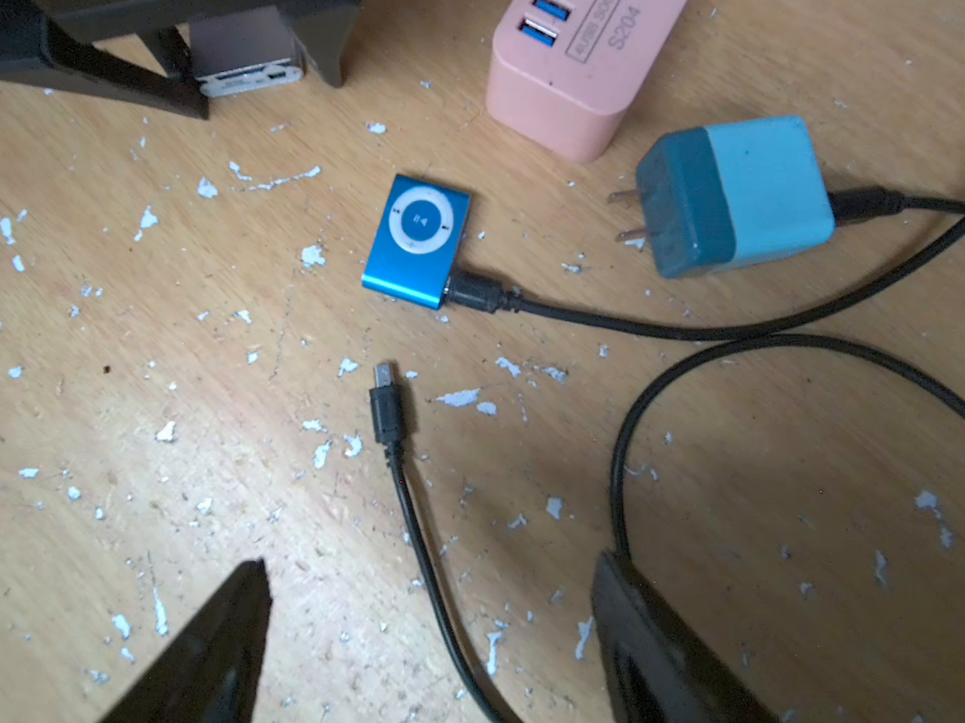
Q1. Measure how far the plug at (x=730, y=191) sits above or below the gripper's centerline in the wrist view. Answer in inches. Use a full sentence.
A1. In the tool frame, the plug at (x=730, y=191)'s up/down displacement from the approach line is 2.1 inches up.

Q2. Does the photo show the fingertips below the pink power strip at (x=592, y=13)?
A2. Yes.

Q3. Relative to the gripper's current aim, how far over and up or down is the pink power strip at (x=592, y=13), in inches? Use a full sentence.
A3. The horizontal and vertical correction to target the pink power strip at (x=592, y=13) is 2.1 inches to the right and 3.9 inches up.

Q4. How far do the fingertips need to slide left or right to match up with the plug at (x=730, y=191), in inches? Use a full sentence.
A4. The side-to-side move that centers the gripper on the plug at (x=730, y=191) is 3.7 inches to the right.

